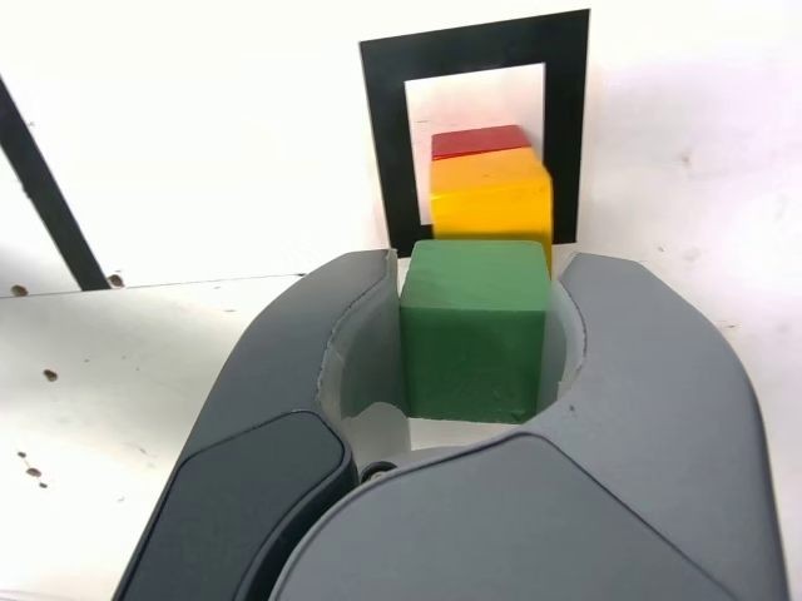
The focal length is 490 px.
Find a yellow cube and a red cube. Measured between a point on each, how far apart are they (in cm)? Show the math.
Yellow cube: at (491, 198), depth ≈ 16.1 cm
Red cube: at (479, 140), depth ≈ 20.9 cm
Gap across the image ≈ 3.5 cm
Depth gap = 20.9 - 16.1 = 4.8 cm
Distance = sqrt(gap across the image^2 + depth gap^2) = sqrt(3.5^2 + 4.8^2) = 5.9 cm
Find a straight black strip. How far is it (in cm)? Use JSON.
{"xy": [45, 190], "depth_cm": 25.9}
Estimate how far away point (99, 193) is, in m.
0.258
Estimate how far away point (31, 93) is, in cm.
23.2
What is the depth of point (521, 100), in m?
0.220
